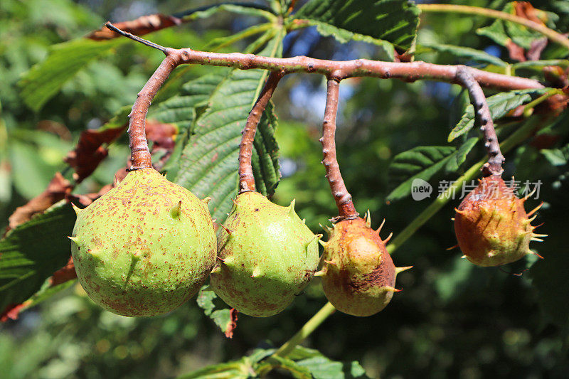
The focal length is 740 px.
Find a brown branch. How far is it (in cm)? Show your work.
Location: (294, 65)
Edges: (141, 90), (539, 83)
Span in pixels = √((539 - 141)² + (90 - 83)²) = 398 px
Actual span ≈ 13.9 cm
Depth = focal length × actual span / span in pixels = 740 × 13.9 / 398 = 25.8 cm
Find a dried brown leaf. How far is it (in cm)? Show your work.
Location: (41, 200)
Edges: (6, 230), (68, 180)
Span in pixels = √((68 - 6)² + (230 - 180)²) = 80 px
Actual span ≈ 3.5 cm
Depth = focal length × actual span / span in pixels = 740 × 3.5 / 80 = 32.4 cm
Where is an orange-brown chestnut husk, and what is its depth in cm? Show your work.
Location: (358, 269)
Edges: (348, 220), (366, 315)
Span in pixels = √((366 - 348)² + (315 - 220)²) = 97 px
Actual span ≈ 3.2 cm
Depth = focal length × actual span / span in pixels = 740 × 3.2 / 97 = 24.4 cm
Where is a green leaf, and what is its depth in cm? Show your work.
Location: (226, 138)
Edges: (213, 217), (274, 38)
Span in pixels = √((274 - 213)² + (217 - 38)²) = 189 px
Actual span ≈ 7.9 cm
Depth = focal length × actual span / span in pixels = 740 × 7.9 / 189 = 30.9 cm
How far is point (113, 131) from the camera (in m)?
0.337
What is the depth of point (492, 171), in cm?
25.8
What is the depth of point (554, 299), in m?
0.326
